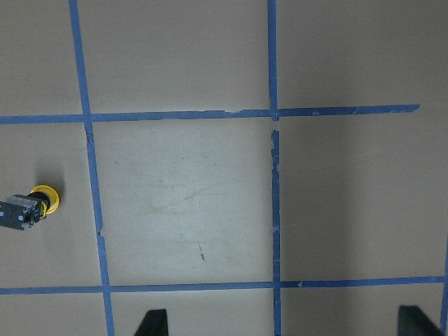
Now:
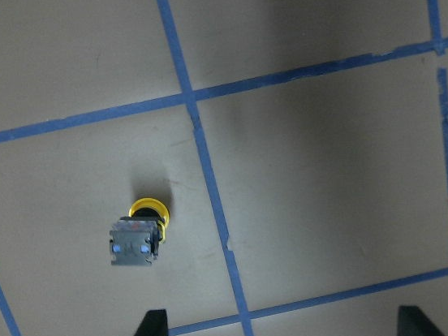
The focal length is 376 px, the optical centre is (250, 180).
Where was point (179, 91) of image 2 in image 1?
[81, 112]
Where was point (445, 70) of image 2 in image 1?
[277, 132]
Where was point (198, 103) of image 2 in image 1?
[93, 123]
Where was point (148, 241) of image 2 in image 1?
[24, 213]
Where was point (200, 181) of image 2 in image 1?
[86, 180]
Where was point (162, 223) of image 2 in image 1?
[45, 204]
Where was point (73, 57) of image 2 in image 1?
[9, 75]
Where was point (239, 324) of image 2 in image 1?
[101, 294]
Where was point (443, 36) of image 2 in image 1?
[278, 108]
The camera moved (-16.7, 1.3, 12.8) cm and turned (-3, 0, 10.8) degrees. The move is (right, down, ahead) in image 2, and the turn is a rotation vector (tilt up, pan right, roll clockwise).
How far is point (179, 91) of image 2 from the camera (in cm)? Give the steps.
In image 1: (81, 112)
Lens distortion: small
Corrected for the turn = (81, 112) rotated by (3, 0, -10.8) degrees = (68, 125)
Parallax in x = 68 - 179 = -111 px
Pixels from centre = 68 - 250 = -182 px
Depth = (focal length * move right - pixels from centre * move ahead) / parallax = (376 * (-16.7) - (-182) * 12.8) / (-111) = (-6279.2 - (-2329.6)) / (-111) = -3949.6 / (-111) = 35.6 cm
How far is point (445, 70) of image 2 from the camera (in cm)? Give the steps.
In image 1: (277, 132)
Lens distortion: small
Corrected for the turn = (277, 132) rotated by (3, 0, -10.8) degrees = (266, 108)
Parallax in x = 266 - 445 = -179 px
Pixels from centre = 266 - 250 = 16 px
Depth = (focal length * move right - pixels from centre * move ahead) / parallax = (376 * (-16.7) - 16 * 12.8) / (-179) = (-6279.2 - 204.8) / (-179) = -6484 / (-179) = 36.2 cm
